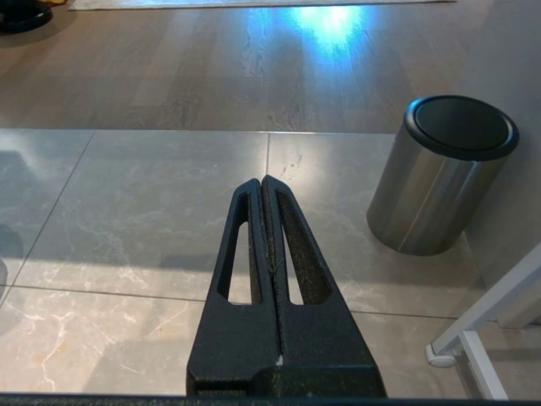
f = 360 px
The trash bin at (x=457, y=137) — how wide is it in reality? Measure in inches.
8.0 inches
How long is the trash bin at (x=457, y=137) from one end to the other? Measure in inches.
13.9 inches
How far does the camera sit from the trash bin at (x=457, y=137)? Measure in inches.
26.0 inches
